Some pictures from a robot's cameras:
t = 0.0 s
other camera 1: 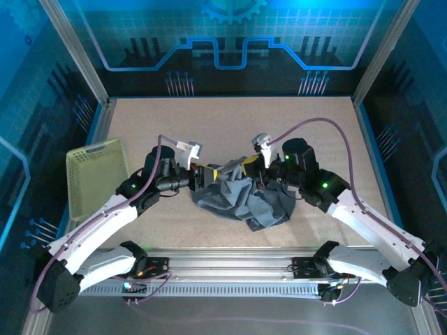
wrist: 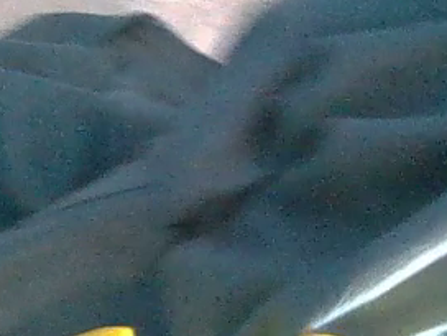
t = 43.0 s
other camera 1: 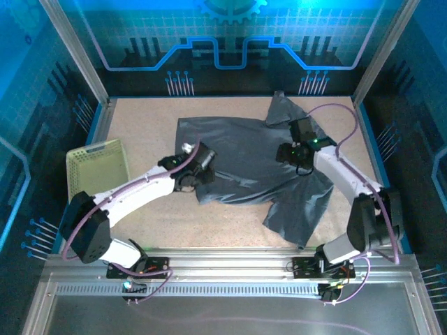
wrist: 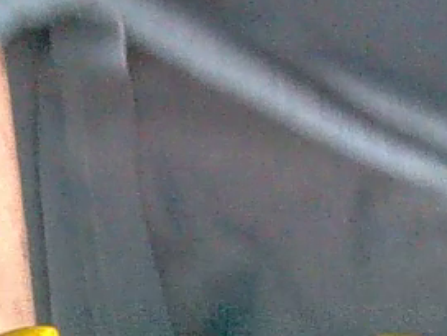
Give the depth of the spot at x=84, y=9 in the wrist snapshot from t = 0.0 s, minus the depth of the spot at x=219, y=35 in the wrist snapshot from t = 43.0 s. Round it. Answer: 8 inches
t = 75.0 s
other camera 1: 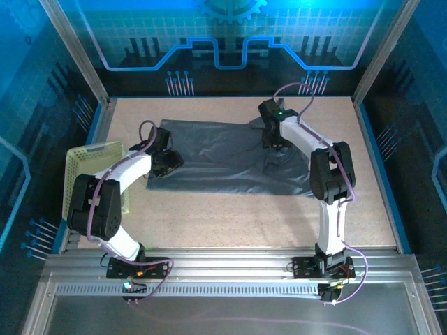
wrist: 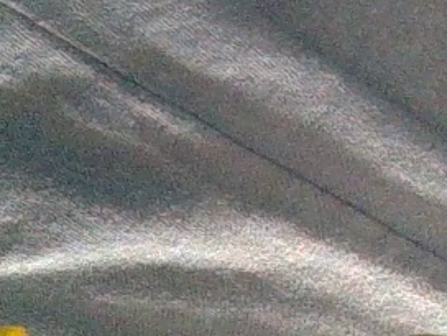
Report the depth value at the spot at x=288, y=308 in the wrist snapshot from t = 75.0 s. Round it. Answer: 6 inches
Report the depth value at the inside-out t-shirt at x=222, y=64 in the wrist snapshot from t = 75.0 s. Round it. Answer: 5 inches
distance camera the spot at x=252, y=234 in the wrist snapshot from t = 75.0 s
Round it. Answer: 6 inches
